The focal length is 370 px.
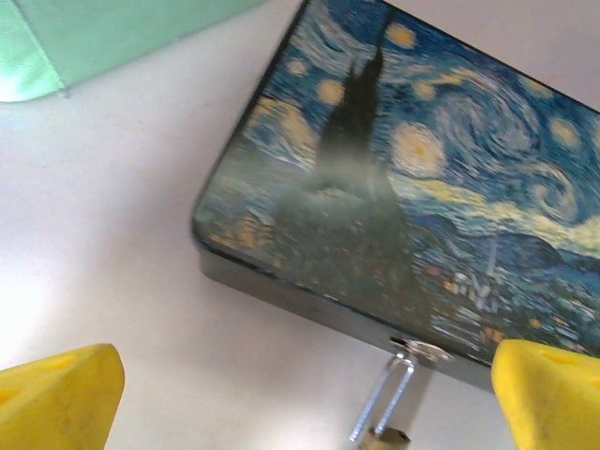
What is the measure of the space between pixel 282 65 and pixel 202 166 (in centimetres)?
9.5

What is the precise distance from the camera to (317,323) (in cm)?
23.5

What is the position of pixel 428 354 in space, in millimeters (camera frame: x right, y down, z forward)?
(61, 62, 173)

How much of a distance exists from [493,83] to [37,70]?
26.7 centimetres

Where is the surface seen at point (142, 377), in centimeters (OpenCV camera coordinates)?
(-8.8, 8.5, 20.4)

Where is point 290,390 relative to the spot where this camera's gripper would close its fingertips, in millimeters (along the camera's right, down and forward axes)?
(-8, 64, 126)

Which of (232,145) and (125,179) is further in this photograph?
(125,179)

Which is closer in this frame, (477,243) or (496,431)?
(477,243)

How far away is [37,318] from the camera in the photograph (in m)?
0.201

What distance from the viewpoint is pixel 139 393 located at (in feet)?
0.661

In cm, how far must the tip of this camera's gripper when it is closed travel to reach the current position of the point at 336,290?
6.5

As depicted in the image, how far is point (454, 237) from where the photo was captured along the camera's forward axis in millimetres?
178

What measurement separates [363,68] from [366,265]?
0.106 meters

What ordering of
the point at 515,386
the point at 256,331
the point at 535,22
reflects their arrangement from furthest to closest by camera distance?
the point at 535,22 > the point at 256,331 > the point at 515,386

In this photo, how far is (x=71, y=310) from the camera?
0.206 metres

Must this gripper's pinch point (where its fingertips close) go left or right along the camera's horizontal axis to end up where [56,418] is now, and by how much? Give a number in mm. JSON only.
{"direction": "left", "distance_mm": 49}

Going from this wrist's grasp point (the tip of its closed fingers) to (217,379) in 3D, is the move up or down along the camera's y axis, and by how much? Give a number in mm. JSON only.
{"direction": "down", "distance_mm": 55}

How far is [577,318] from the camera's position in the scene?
0.180 metres

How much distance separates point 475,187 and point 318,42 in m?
0.112

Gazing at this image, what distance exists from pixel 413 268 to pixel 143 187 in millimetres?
172

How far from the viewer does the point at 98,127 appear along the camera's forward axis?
0.241 meters

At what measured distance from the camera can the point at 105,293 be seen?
21.2 centimetres

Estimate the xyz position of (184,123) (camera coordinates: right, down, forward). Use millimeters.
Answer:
(-81, -70, 256)

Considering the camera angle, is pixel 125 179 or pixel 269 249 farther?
pixel 125 179

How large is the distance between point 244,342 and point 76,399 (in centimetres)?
14.9

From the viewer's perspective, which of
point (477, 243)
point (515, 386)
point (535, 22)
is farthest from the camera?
point (535, 22)

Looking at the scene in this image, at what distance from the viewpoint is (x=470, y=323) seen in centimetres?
16.6
